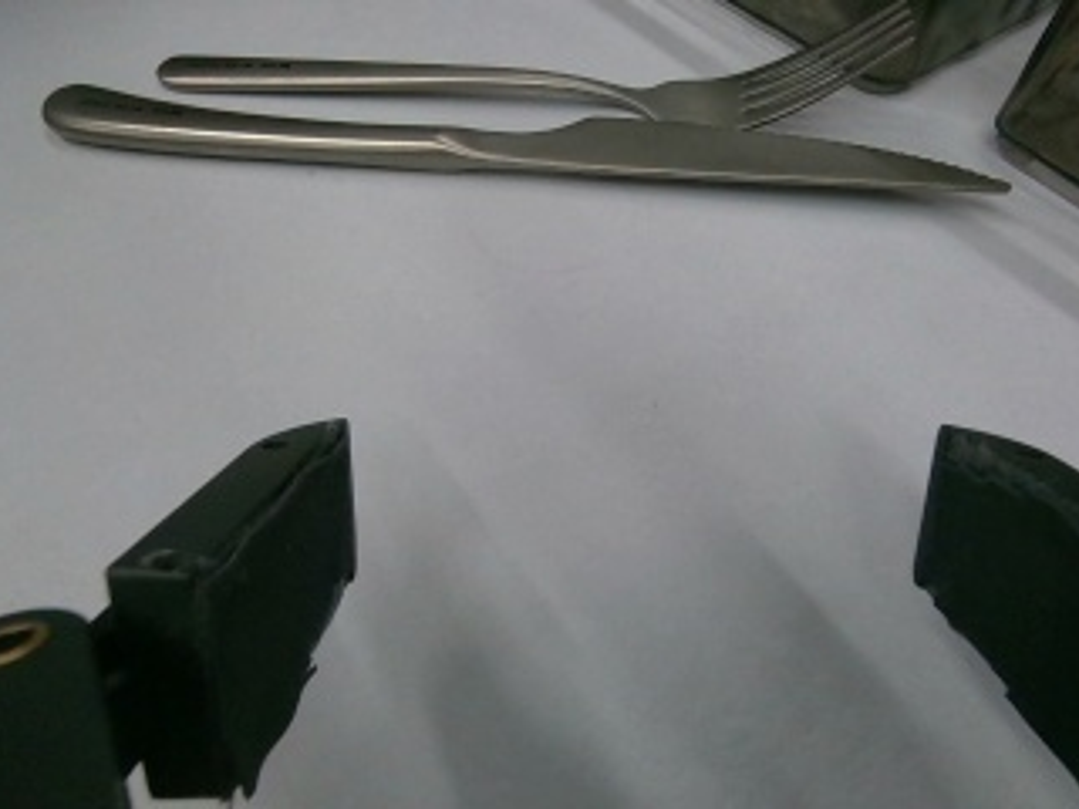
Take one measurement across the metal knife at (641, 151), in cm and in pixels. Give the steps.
Real size ≈ 22.3 cm
Edge pixels: (44, 114), (976, 173)
Size in the image = √((976 − 44)² + (173 − 114)²) = 934 px
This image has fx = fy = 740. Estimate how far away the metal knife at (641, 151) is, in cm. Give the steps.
Depth = focal length × real size / size in the image = 740 × 22.3 / 934 = 17.7 cm
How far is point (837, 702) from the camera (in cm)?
10.5
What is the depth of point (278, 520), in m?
0.068
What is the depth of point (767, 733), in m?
0.103
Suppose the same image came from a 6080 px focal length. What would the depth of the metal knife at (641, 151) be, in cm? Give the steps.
Depth = focal length × real size / size in the image = 6080 × 22.3 / 934 = 145.2 cm
